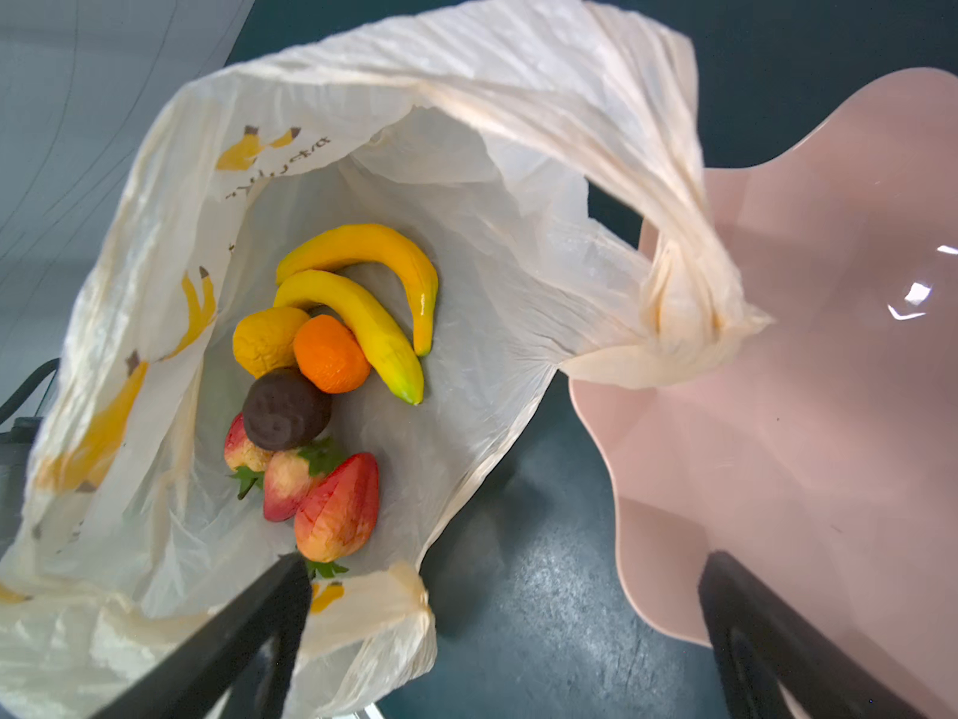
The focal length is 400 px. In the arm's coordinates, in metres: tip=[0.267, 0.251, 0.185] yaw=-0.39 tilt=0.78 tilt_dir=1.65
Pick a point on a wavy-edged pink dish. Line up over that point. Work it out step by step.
Wavy-edged pink dish: at (858, 458)
Where the gripper would land: (603, 504)
Error right in the picture ~ 0.124 m
Error up in the picture ~ 0.027 m
Picture right, in the arm's axes = (cos(yaw), sin(yaw)) = (cos(-0.39), sin(-0.39)) = (0.925, -0.380)
Picture up, in the arm's axes = (-sin(yaw), cos(yaw)) = (0.380, 0.925)
Move = error right * picture right + error up * picture up = 0.124 * (0.925, -0.380) + 0.027 * (0.380, 0.925) = (0.125, -0.022) m
Target = tip + move = (0.267, 0.251) + (0.125, -0.022) = (0.392, 0.229) m
Distance to move = sqrt(0.125**2 + (-0.022)**2) = 0.127 m
Lined up already (within 0.02 m)? 0.127 >= 0.02, so no
